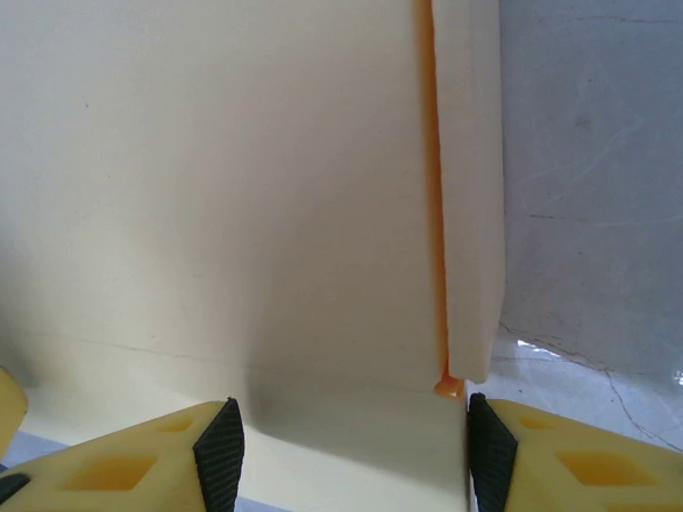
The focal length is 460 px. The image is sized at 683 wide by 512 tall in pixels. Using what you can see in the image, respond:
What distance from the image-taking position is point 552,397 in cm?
11.0

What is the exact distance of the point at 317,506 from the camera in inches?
4.14

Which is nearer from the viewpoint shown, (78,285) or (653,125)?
(653,125)

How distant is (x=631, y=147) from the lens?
0.286 ft

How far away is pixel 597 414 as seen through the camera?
4.18 inches

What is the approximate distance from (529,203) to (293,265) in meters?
0.054

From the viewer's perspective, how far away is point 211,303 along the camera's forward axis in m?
0.091

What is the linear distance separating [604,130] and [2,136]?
0.414 feet

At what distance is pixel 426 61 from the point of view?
6.4cm

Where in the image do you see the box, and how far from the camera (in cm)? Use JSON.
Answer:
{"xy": [212, 182], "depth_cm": 8.2}

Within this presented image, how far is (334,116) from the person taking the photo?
0.070 meters

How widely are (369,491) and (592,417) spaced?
0.182 feet

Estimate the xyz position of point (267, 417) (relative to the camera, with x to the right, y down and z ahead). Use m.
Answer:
(-0.016, 0.034, 0.098)

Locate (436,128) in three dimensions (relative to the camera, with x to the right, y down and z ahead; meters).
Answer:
(0.014, -0.019, 0.066)

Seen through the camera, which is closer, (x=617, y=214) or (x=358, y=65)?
(x=358, y=65)

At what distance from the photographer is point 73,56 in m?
0.084

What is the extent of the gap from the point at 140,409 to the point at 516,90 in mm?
114

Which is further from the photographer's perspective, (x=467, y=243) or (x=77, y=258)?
(x=77, y=258)
